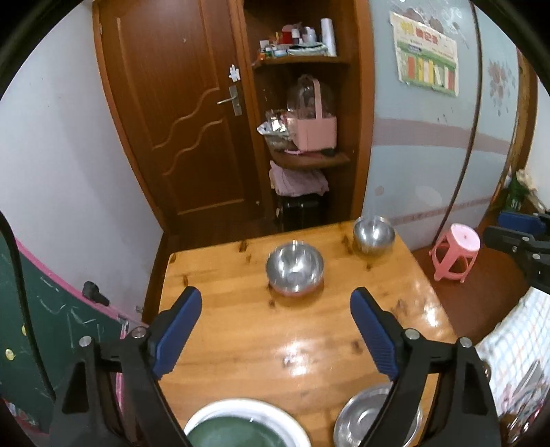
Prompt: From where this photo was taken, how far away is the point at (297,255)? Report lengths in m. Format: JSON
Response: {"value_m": 0.460}

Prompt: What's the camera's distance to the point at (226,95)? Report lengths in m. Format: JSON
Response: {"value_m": 1.024}

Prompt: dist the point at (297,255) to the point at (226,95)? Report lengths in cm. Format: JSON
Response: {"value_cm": 107.5}

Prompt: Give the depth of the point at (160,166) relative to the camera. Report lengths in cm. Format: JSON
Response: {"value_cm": 125.0}

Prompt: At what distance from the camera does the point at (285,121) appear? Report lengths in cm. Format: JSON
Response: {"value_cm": 100.9}

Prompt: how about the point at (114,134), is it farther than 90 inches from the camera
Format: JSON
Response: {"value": false}

